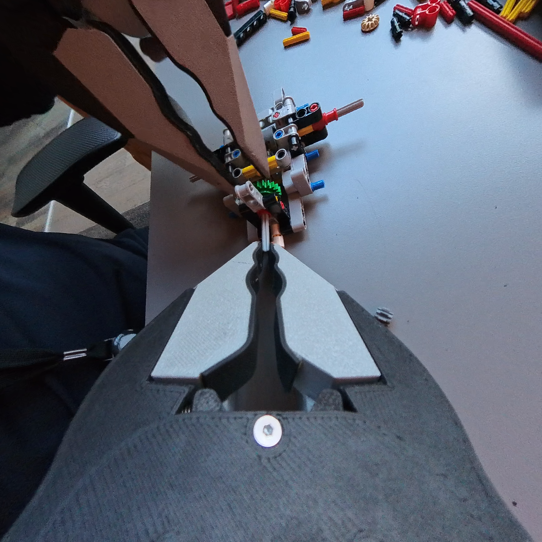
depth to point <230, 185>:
14.2 cm.
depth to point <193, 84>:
24.8 cm.
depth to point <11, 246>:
22.1 cm.
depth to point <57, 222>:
163.6 cm.
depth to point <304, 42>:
20.3 cm.
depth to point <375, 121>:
16.0 cm.
